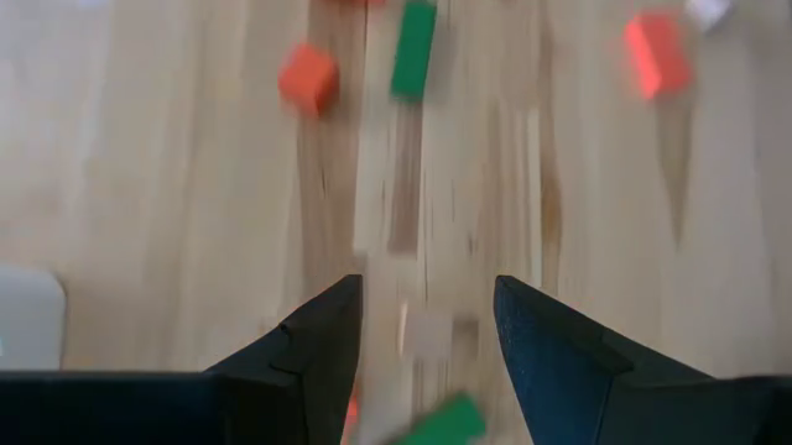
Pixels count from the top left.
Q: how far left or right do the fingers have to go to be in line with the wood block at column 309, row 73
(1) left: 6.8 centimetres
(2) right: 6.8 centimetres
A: 1
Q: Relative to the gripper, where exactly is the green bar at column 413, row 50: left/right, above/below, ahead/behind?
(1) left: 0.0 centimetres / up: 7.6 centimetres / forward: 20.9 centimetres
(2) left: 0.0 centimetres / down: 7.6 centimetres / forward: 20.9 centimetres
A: 1
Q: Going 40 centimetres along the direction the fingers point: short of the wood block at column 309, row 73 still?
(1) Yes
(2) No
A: 2
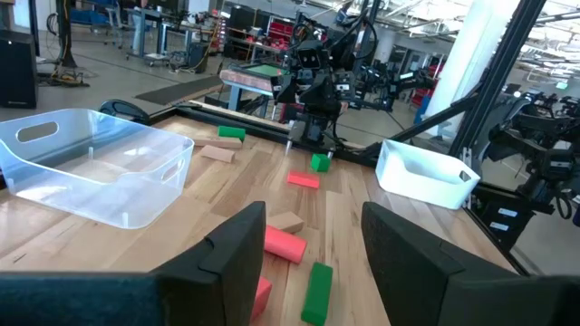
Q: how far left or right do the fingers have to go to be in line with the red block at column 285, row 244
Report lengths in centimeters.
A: left: 1.9 centimetres
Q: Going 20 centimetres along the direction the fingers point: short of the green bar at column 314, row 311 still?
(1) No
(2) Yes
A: 1
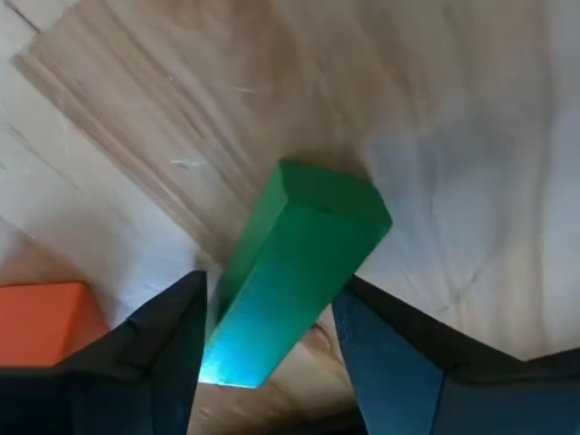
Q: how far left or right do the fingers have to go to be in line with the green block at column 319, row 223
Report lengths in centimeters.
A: right: 0.6 centimetres
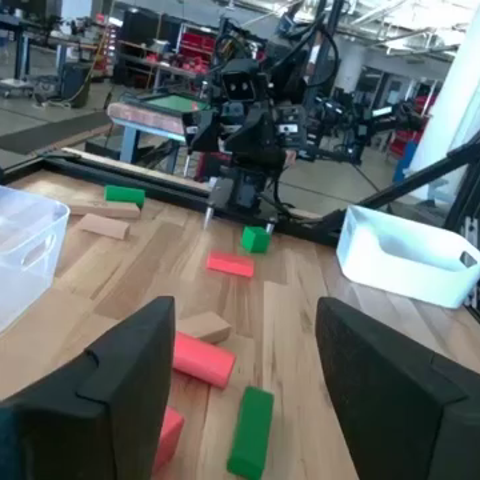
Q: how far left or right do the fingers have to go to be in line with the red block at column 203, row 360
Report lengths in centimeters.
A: left: 1.9 centimetres
